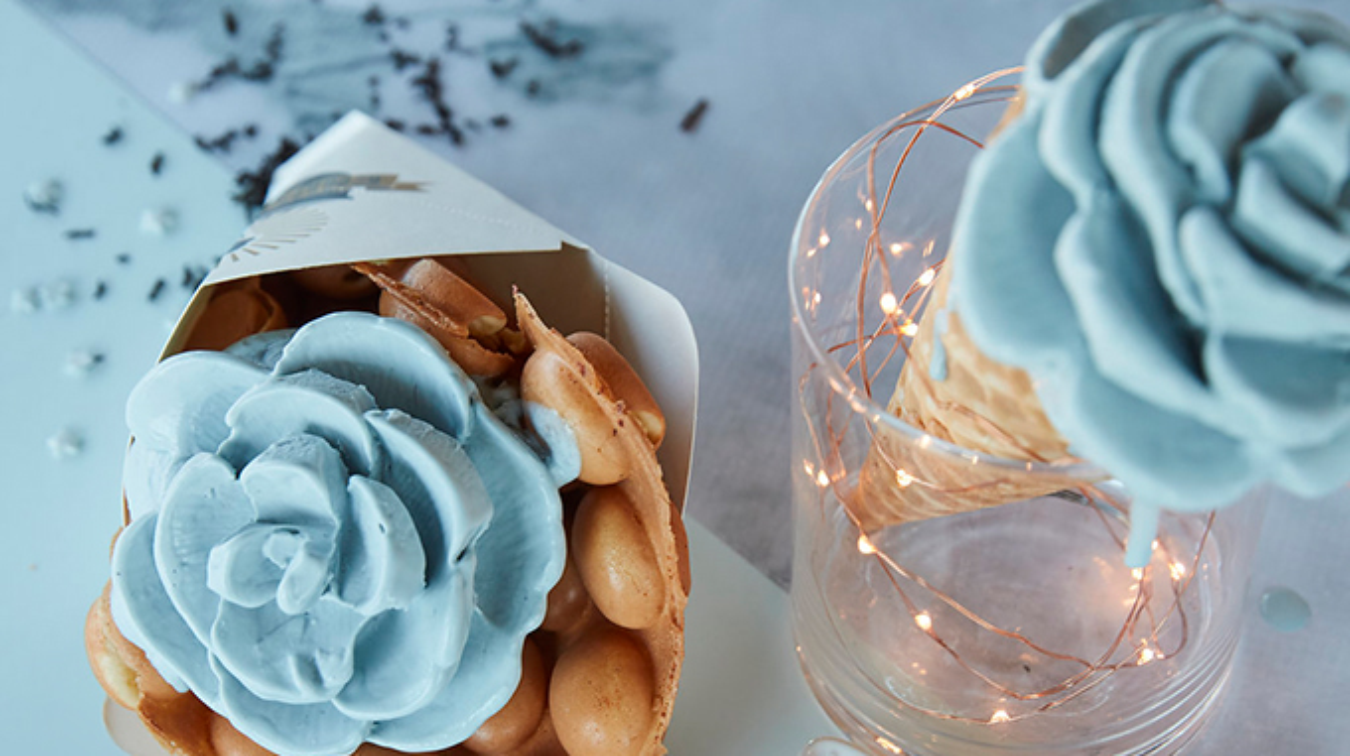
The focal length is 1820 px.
depth to the folded paper flap at 473,223:
33.7 cm
the surface at 846,316 ↔ the folded paper flap at 473,223 distance:
7.2 cm
distance from the surface at 1347,116 to the surface at 1208,300:
2.8 cm
the surface at 846,316 range from camera:
34.2 cm
sensor-to-surface at 1208,300 distance:
22.2 cm
viewer distance to the surface at 0,298:
41.5 cm
